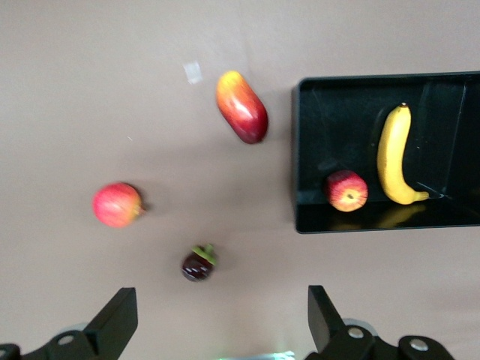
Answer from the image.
To line the hand up with the yellow banana at (395, 130), how far left or right, and how far up or down?
[a] 270 millimeters to the left, then 122 millimeters down [b] 270 millimeters to the left, then 122 millimeters up [c] 270 millimeters to the right, then 122 millimeters up [d] 270 millimeters to the right, then 122 millimeters down
[c]
